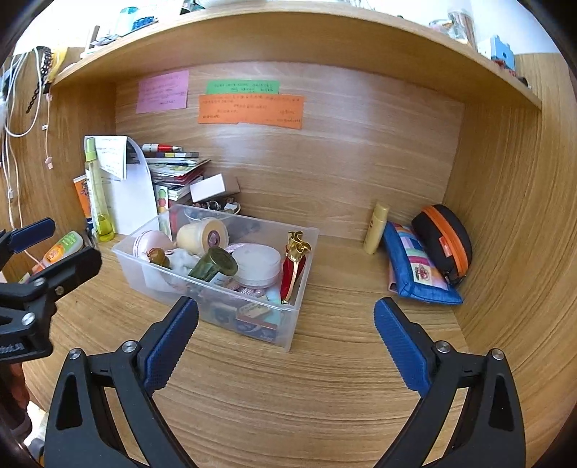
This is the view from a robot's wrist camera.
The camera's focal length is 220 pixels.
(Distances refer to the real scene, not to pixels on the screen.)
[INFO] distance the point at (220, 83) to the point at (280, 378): 48.5 centimeters
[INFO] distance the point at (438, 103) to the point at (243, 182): 43.3 centimeters
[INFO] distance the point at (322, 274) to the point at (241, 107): 34.1 centimeters
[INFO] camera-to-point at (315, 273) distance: 36.2 centimeters
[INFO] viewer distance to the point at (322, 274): 36.2 centimeters
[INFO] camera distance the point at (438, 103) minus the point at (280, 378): 8.9 centimeters
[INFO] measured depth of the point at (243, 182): 44.2 centimeters
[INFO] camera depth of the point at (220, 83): 34.1 centimeters
